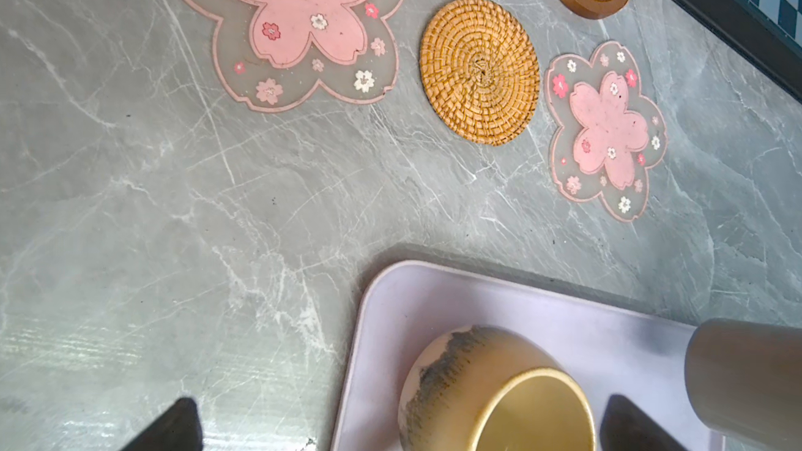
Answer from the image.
What's the camera's distance to the spiral coaster @ [480, 67]?
1) 1352 mm
2) 2799 mm
3) 315 mm
4) 653 mm
Answer: 3
How far must the arm move sideways so the gripper is aligned with the beige cup @ [497, 434]?
1) left: 57 mm
2) right: 57 mm
Answer: 2
From the jaws, how far left or right is the spiral coaster @ [480, 67]?
1) left: 58 mm
2) right: 58 mm
Answer: 2
Forward distance along the approach axis, fingertips to the beige cup @ [497, 434]?
1) 100 mm
2) 27 mm
3) 52 mm
Answer: 1
Find the gripper-frame vertical offset from the pointing axis to the beige cup @ [497, 434].
1) down: 154 mm
2) up: 154 mm
Answer: 1
Looking at the wrist feed, should the fingers be moved up or down to point at the spiral coaster @ [480, 67]?
1) up
2) down
Answer: 1
